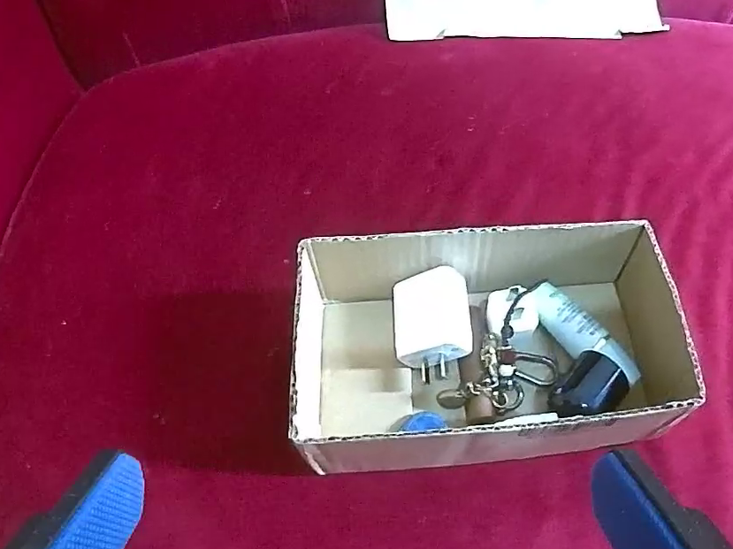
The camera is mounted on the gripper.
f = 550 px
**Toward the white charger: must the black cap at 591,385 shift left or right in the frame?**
left

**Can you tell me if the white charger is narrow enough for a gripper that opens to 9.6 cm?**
Yes

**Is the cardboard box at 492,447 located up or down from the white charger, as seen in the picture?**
down

